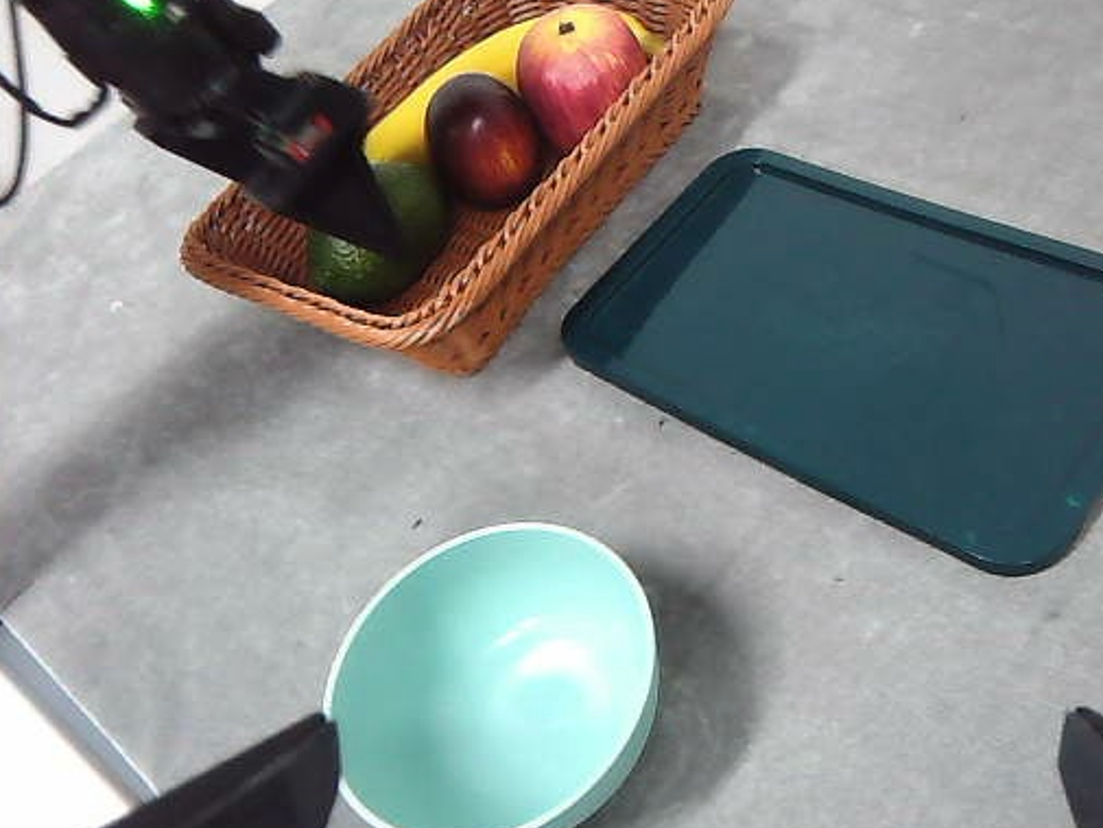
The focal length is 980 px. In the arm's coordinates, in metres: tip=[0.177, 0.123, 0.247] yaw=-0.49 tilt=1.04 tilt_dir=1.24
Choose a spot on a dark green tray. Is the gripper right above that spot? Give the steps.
Dark green tray: at (890, 346)
Spot straight below the gripper: below the image
Error right in the image ≈ 0.033 m
Error up in the image ≈ 0.278 m
Image right, in the arm's axes = (cos(yaw), sin(yaw)) = (cos(-0.49), sin(-0.49)) = (0.882, -0.471)
Image up, in the arm's axes = (-sin(yaw), cos(yaw)) = (0.471, 0.882)
Move = error right × image right + error up × image up = 0.033 × (0.882, -0.471) + 0.278 × (0.471, 0.882) = (0.160, 0.230) m
Goal = tip + move = (0.177, 0.123) + (0.160, 0.230) = (0.337, 0.353) m
Length of the move = √(0.160² + 0.230²) = 0.280 m
Lined up (within 0.02 m)? 0.280 ≥ 0.02, so no
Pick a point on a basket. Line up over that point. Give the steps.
Basket: at (488, 291)
Spot straight below the gripper: below the image
Error right in the image ≈ -0.142 m
Error up in the image ≈ 0.300 m
Image right, in the arm's axes = (cos(yaw), sin(yaw)) = (cos(-0.49), sin(-0.49)) = (0.882, -0.471)
Image up, in the arm's axes = (-sin(yaw), cos(yaw)) = (0.471, 0.882)
Move = error right × image right + error up × image up = -0.142 × (0.882, -0.471) + 0.300 × (0.471, 0.882) = (0.016, 0.331) m
Goal = tip + move = (0.177, 0.123) + (0.016, 0.331) = (0.193, 0.454) m
Length of the move = √(0.016² + 0.331²) = 0.331 m
Already lined up (within 0.02 m)? 0.331 ≥ 0.02, so no
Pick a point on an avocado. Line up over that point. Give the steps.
Avocado: at (359, 267)
Spot straight below the gripper: below the image
Error right in the image ≈ -0.220 m
Error up in the image ≈ 0.346 m
Image right, in the arm's axes = (cos(yaw), sin(yaw)) = (cos(-0.49), sin(-0.49)) = (0.882, -0.471)
Image up, in the arm's axes = (-sin(yaw), cos(yaw)) = (0.471, 0.882)
Move = error right × image right + error up × image up = -0.220 × (0.882, -0.471) + 0.346 × (0.471, 0.882) = (-0.031, 0.409) m
Goal = tip + move = (0.177, 0.123) + (-0.031, 0.409) = (0.146, 0.532) m
Length of the move = √((-0.031)² + 0.409²) = 0.410 m
Already lined up (within 0.02 m)? 0.410 ≥ 0.02, so no
